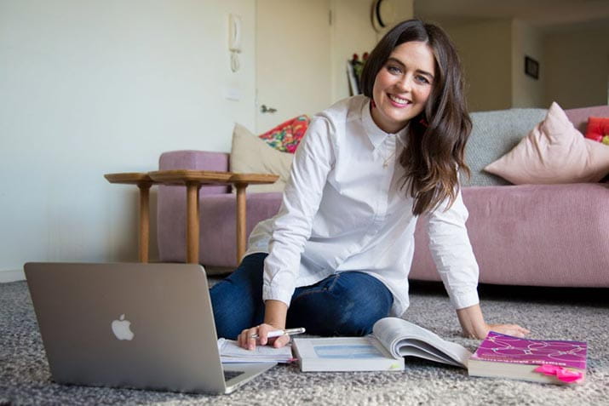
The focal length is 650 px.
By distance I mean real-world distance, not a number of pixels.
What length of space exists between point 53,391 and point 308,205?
0.61 metres

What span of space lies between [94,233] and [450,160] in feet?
7.57

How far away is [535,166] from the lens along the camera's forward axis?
255 cm

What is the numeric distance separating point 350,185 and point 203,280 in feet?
2.10

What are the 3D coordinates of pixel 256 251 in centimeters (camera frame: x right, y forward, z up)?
(-12, 159, -12)

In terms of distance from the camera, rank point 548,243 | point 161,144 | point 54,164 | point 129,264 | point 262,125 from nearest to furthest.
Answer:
point 129,264, point 548,243, point 54,164, point 161,144, point 262,125

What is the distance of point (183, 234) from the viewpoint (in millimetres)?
3088

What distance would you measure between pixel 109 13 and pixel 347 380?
8.89 ft

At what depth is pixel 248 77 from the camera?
4.16 m

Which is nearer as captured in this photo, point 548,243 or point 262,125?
point 548,243

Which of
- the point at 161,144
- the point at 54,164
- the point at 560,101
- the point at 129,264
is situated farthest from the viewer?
the point at 560,101

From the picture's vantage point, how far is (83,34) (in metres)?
3.11

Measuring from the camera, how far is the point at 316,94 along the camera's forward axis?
4.82 m

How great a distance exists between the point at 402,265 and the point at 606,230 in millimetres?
887

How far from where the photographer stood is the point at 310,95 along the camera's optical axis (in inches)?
187

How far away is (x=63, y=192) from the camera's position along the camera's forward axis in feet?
10.0

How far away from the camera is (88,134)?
314 centimetres

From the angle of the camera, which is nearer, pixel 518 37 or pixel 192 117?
pixel 192 117

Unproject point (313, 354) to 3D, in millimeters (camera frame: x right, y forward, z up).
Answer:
(17, 1156, -272)

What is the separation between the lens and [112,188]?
3.27m

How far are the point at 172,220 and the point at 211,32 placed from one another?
52.6 inches

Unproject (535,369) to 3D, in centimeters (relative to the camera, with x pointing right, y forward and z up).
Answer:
(38, 106, -27)

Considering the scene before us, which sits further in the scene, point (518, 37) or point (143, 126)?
point (518, 37)
